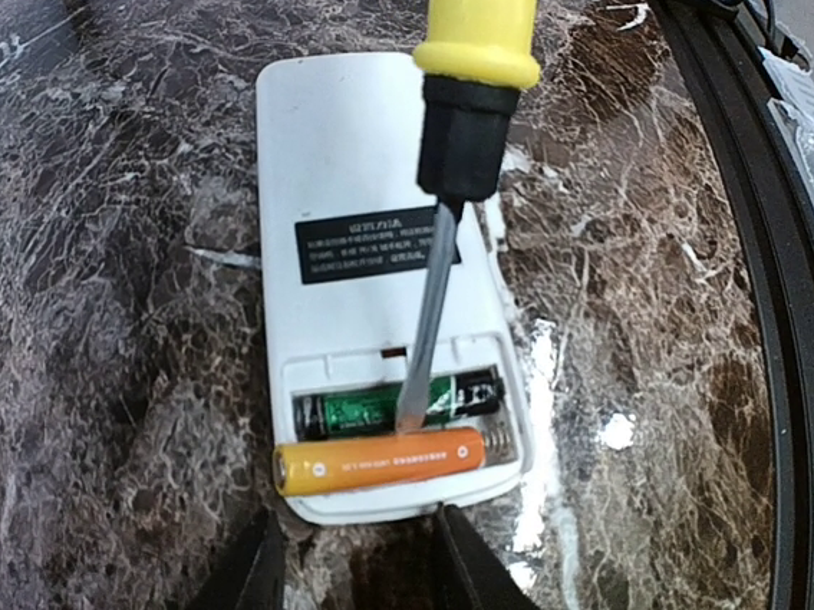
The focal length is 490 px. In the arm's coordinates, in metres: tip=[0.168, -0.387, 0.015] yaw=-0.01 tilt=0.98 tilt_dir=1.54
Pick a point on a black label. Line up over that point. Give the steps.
Black label: at (385, 243)
Spot straight below the gripper: (358, 528)
Error right in the image ~ 0.006 m
Error up in the image ~ 0.061 m
Image right, in the arm's axes = (cos(yaw), sin(yaw)) = (cos(-0.01), sin(-0.01)) = (1.000, -0.010)
Image up, in the arm's axes = (-sin(yaw), cos(yaw)) = (0.010, 1.000)
Move = error right * image right + error up * image up = 0.006 * (1.000, -0.010) + 0.061 * (0.010, 1.000) = (0.007, 0.061) m
New position = tip + move = (0.168, -0.387) + (0.007, 0.061) = (0.175, -0.326) m
Length of the move = sqrt(0.007**2 + 0.061**2) = 0.061 m
Lined up to begin with (within 0.02 m)? 0.061 >= 0.02, so no
